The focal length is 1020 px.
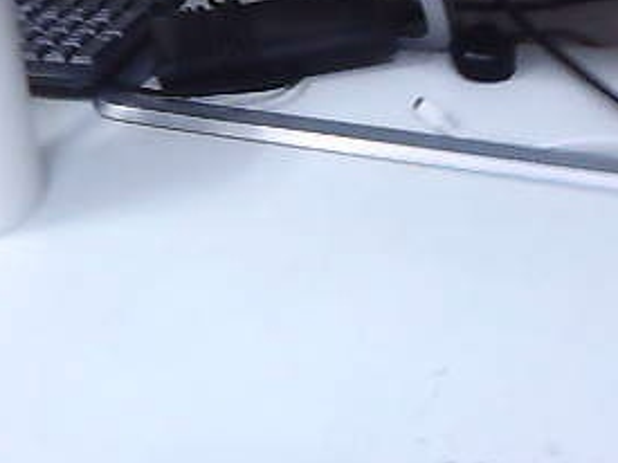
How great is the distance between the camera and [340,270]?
46.0 cm

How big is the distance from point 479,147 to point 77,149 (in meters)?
0.222

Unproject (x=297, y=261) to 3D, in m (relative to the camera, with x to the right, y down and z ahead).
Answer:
(-0.005, 0.014, 0.469)

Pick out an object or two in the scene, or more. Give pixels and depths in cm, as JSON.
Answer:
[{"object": "black box", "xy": [277, 34], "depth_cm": 60.4}]

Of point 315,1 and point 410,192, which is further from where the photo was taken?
point 315,1

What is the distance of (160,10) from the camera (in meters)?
0.660

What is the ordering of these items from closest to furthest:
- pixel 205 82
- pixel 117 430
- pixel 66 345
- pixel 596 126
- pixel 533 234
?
pixel 117 430 < pixel 66 345 < pixel 533 234 < pixel 596 126 < pixel 205 82

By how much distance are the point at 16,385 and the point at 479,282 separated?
0.649ft

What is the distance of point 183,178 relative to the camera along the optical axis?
53.4 cm

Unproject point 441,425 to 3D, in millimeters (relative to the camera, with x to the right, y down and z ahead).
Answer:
(48, 70, 382)

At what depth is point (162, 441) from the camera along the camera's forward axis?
1.263 feet

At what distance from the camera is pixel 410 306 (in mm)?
436

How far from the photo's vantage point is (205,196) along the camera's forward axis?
0.519 metres

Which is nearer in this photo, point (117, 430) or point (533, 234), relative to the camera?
point (117, 430)

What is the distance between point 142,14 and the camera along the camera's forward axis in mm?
652

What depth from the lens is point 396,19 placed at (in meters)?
0.609

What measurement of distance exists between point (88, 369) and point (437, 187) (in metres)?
0.194

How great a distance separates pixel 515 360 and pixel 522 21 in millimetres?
281
